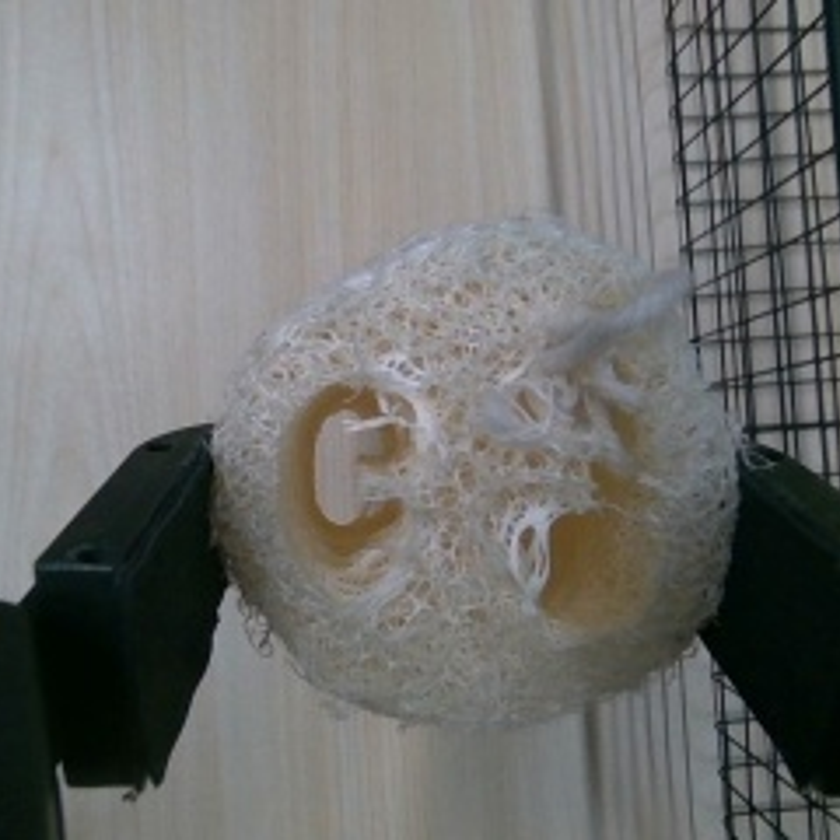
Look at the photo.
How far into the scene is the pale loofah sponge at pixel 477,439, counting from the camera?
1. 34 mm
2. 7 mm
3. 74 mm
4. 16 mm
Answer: 3
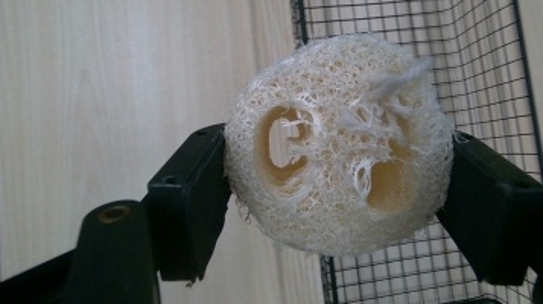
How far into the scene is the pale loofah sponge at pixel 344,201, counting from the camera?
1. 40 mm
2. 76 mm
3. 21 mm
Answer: 2
